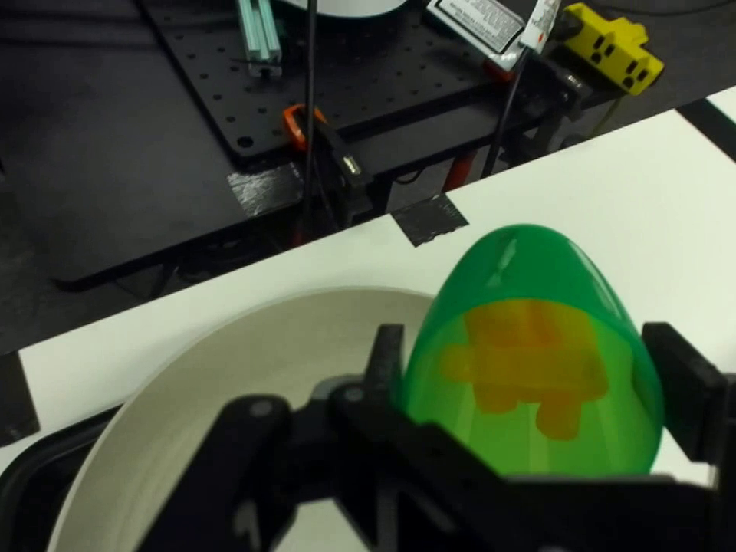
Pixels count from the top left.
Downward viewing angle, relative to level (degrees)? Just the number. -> 57
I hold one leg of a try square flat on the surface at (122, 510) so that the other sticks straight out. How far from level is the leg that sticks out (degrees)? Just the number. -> 30
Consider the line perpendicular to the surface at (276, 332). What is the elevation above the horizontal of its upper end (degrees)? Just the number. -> 30
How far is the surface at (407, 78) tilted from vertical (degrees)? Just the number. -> 88
